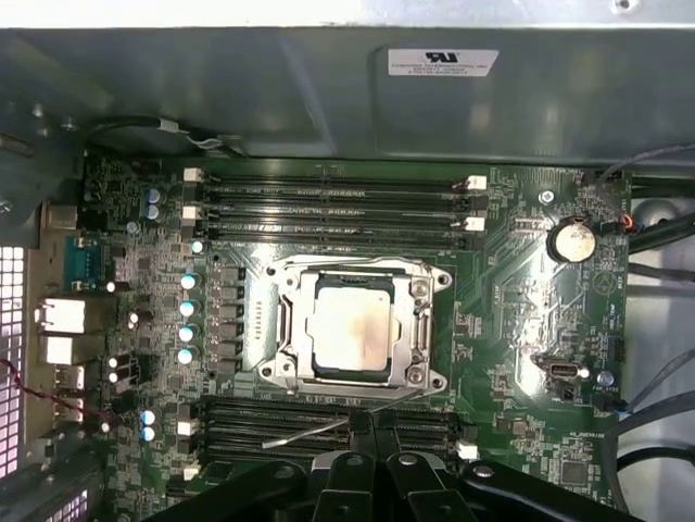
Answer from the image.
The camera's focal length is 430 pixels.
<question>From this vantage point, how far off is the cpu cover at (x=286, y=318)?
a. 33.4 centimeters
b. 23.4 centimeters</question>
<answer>b</answer>
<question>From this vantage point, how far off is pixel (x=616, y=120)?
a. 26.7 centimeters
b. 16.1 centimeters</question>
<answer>b</answer>
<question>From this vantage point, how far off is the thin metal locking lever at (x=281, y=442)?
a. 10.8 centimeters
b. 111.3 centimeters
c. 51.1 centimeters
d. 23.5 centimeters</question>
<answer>d</answer>
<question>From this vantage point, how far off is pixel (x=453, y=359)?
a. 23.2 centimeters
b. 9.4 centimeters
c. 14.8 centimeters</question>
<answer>a</answer>
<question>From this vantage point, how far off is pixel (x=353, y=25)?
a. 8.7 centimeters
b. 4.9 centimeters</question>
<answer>a</answer>
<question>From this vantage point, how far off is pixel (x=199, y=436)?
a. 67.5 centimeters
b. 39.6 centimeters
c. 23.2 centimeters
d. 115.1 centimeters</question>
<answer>c</answer>
